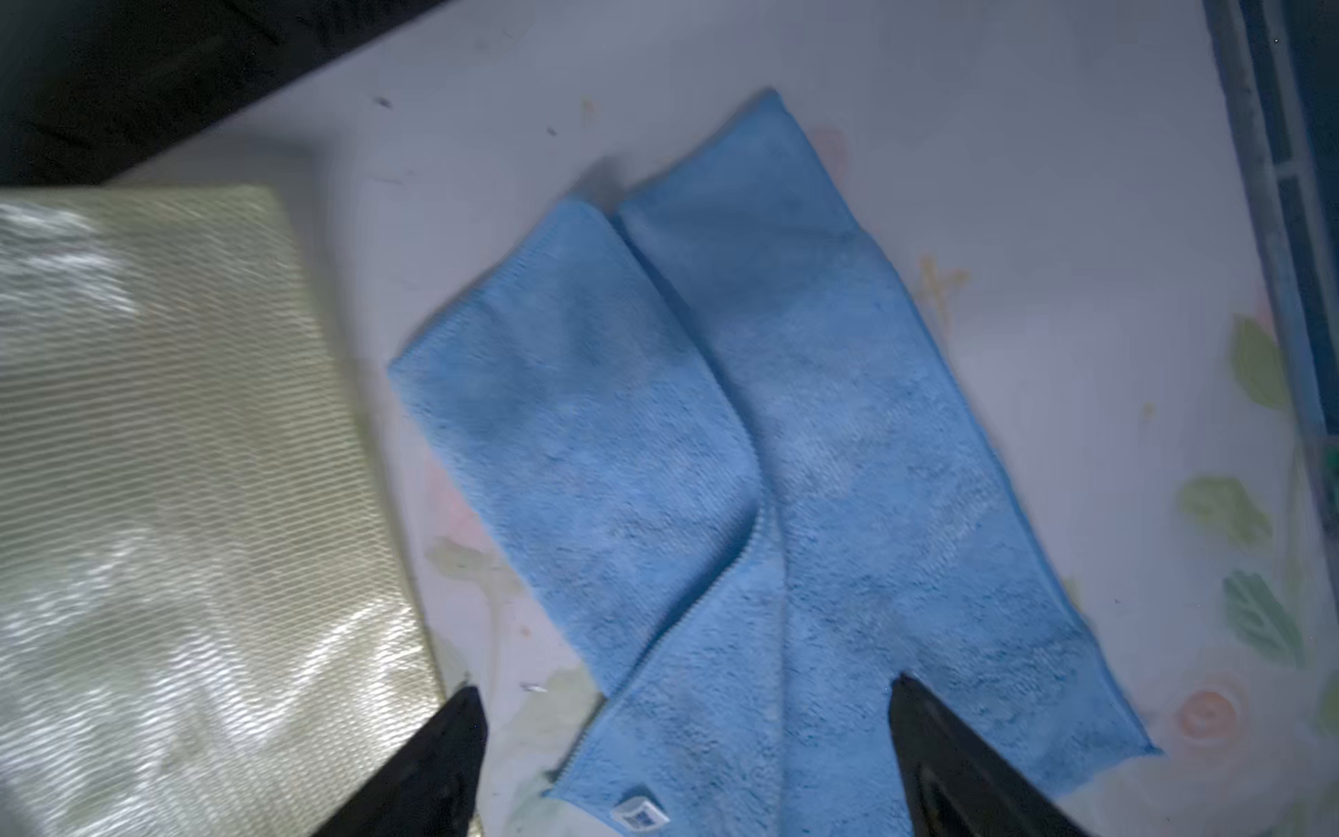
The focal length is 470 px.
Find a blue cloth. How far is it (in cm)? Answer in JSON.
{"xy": [685, 402], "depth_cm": 19.4}
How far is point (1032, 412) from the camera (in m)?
0.195
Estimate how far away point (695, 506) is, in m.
0.197
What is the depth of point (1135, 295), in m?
0.191
